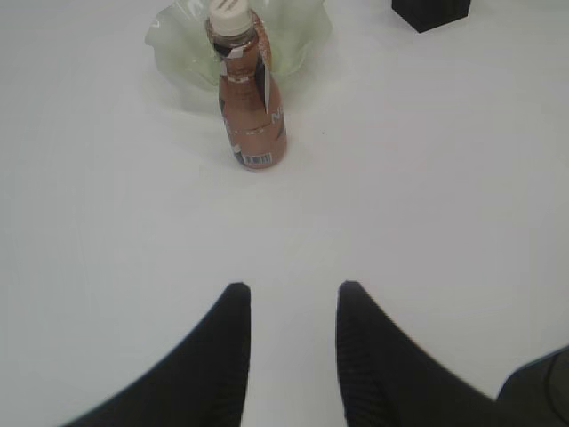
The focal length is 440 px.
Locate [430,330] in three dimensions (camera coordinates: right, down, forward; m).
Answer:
(0.111, 0.100, 0.337)

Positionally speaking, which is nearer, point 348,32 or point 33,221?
point 33,221

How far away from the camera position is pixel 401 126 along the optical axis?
46.4cm

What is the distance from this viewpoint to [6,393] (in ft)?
1.137

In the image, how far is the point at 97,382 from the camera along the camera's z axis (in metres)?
0.343

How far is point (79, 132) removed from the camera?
0.519 meters

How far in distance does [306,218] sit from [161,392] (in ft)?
1.125

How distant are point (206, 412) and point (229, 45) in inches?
12.65

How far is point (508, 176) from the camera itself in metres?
0.411

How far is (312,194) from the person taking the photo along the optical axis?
42.6 centimetres

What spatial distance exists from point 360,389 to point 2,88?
2.164 feet

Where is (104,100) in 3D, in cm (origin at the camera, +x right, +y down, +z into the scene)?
(-22.5, -12.3, 54.9)

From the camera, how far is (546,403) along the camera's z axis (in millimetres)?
300

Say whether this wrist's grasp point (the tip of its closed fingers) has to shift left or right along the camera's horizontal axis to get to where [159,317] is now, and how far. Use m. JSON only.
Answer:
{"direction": "left", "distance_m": 0.108}

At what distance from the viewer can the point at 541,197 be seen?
0.394 m

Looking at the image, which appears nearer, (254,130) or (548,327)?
(548,327)

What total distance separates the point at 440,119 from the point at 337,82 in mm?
128

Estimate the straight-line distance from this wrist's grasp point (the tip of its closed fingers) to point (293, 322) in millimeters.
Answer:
242

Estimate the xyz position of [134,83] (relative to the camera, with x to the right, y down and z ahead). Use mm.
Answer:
(-192, -149, 564)

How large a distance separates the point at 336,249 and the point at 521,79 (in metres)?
0.293

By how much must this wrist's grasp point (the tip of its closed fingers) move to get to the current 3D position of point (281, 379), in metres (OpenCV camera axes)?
(-0.005, 0.102, 0.207)

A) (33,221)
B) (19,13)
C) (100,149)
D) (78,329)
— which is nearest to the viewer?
(78,329)

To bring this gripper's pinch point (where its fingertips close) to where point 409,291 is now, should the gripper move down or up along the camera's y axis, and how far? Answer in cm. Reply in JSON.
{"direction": "down", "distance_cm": 4.3}

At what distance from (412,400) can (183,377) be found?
3.7cm

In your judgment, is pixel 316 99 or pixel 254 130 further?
pixel 316 99

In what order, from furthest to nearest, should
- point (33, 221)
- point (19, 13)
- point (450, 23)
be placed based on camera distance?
point (19, 13) → point (450, 23) → point (33, 221)

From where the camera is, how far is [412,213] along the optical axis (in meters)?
0.399
